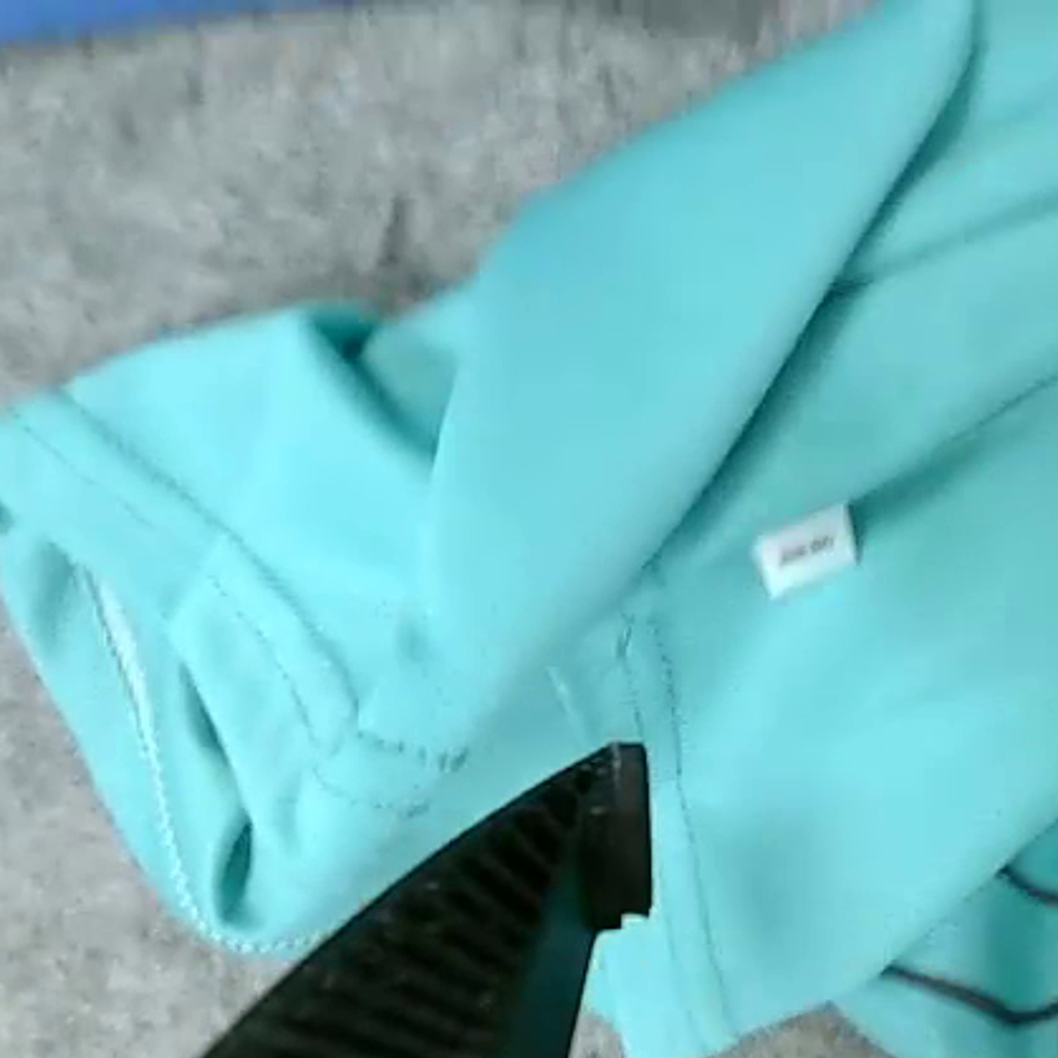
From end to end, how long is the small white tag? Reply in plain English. Judging from the image, the small white tag is about 0.5 inches long.
